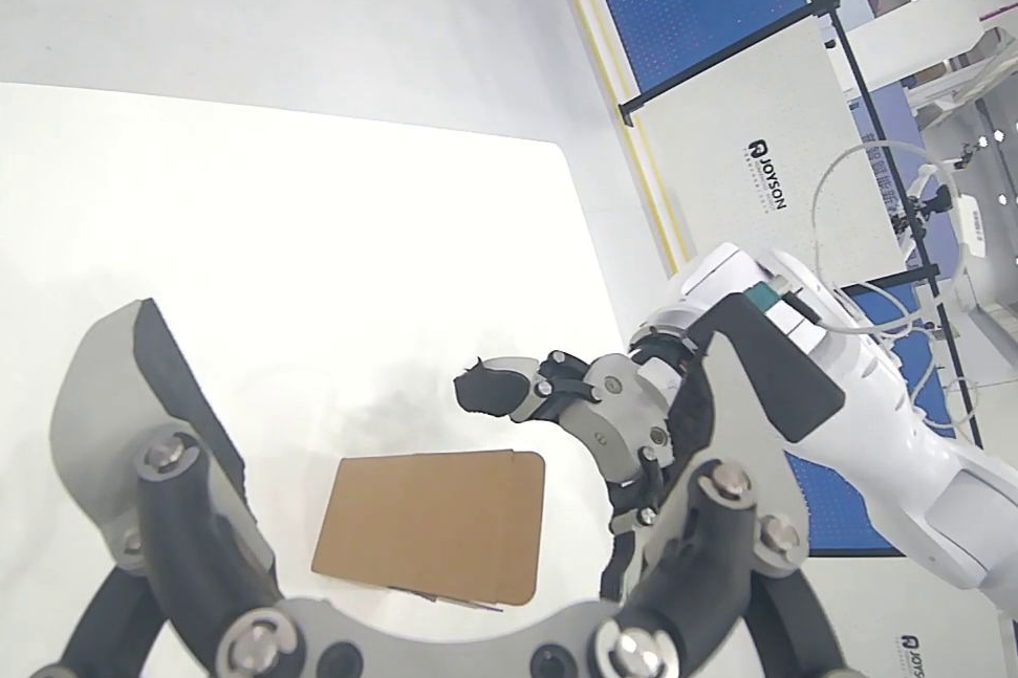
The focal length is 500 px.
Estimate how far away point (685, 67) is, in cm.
287.6
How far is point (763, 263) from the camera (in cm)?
36.4
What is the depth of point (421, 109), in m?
1.613
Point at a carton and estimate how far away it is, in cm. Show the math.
Position in the image: (436, 524)
Edge pixels: (422, 596), (435, 454)
Size in pixels = √((435 - 422)² + (596 - 454)²) = 143 px
Physical size ≈ 7.6 cm
Distance from the camera = focal length × physical size / size in pixels = 500 × 7.6 / 143 = 26.6 cm
